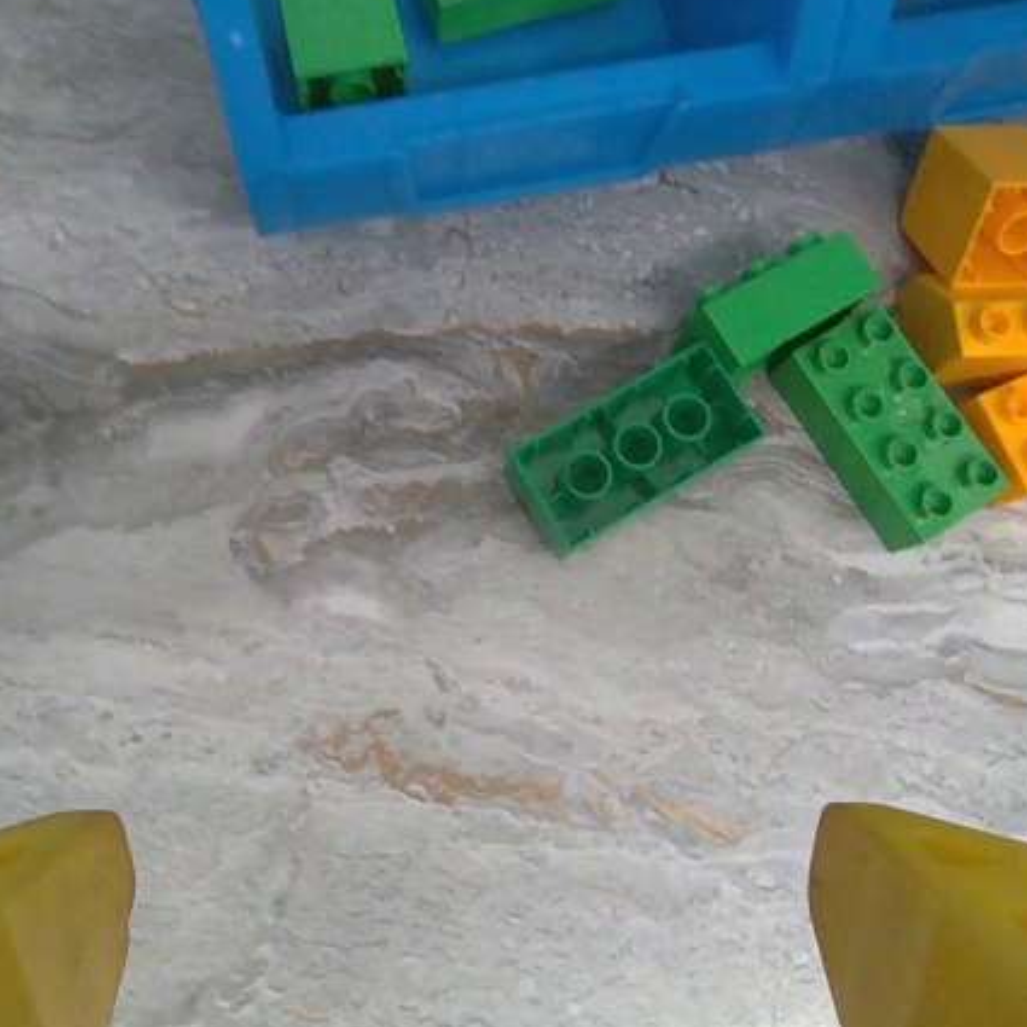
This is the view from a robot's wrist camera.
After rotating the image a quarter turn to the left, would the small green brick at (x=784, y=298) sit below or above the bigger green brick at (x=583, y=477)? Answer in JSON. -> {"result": "above"}
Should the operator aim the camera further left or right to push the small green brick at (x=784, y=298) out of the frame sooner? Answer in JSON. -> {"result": "left"}
